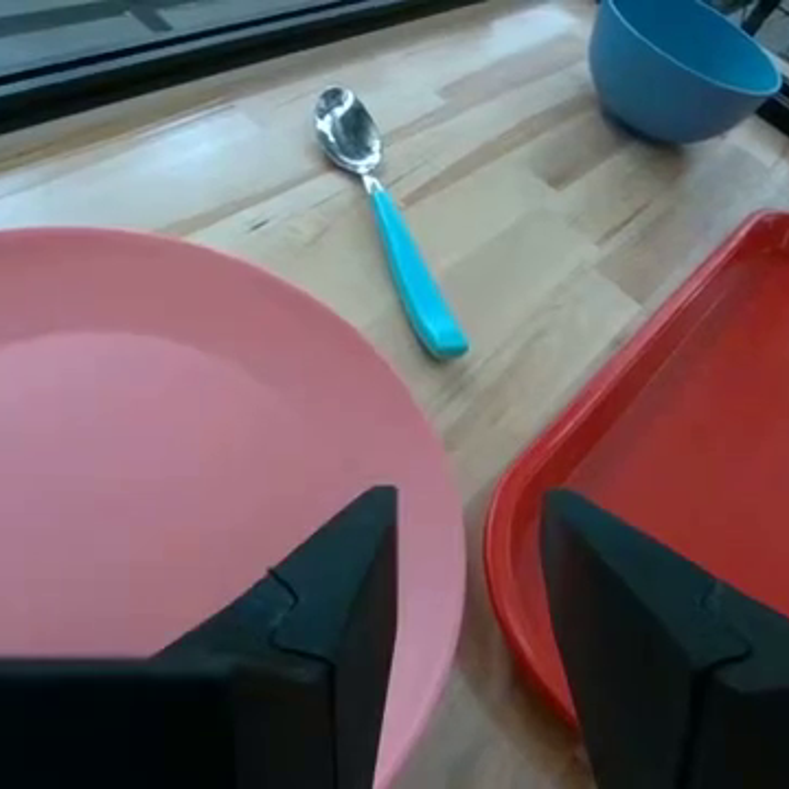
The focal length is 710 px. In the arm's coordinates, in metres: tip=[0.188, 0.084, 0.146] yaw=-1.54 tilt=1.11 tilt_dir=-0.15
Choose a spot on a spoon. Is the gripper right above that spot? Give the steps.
Spoon: pixel (345, 123)
Spot straight below the gripper: (288, 777)
Error right in the image ≈ -0.014 m, ignoring height (the point only appears right of the landing spot because of the viewpoint)
Error up in the image ≈ 0.334 m
Image right, in the arm's axes = (cos(yaw), sin(yaw)) = (cos(-1.54), sin(-1.54)) = (0.031, -1.000)
Image up, in the arm's axes = (-sin(yaw), cos(yaw)) = (1.000, 0.031)
Move = error right × image right + error up × image up = -0.014 × (0.031, -1.000) + 0.334 × (1.000, 0.031) = (0.334, 0.024) m
Goal = tip + move = (0.188, 0.084) + (0.334, 0.024) = (0.522, 0.108) m
Length of the move = √(0.334² + 0.024²) = 0.335 m
Lined up (within 0.02 m)? 0.335 ≥ 0.02, so no
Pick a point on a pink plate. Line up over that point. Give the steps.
Pink plate: pixel (51, 419)
Spot straight below the gripper: (288, 777)
Error right in the image ≈ -0.103 m
Error up in the image ≈ 0.110 m
Image right, in the arm's axes = (cos(yaw), sin(yaw)) = (cos(-1.54), sin(-1.54)) = (0.031, -1.000)
Image up, in the arm's axes = (-sin(yaw), cos(yaw)) = (1.000, 0.031)
Move = error right × image right + error up × image up = -0.103 × (0.031, -1.000) + 0.110 × (1.000, 0.031) = (0.107, 0.106) m
Goal = tip + move = (0.188, 0.084) + (0.107, 0.106) = (0.295, 0.190) m
Length of the move = √(0.107² + 0.106²) = 0.151 m
Lined up before moving (within 0.02 m)? 0.151 ≥ 0.02, so no
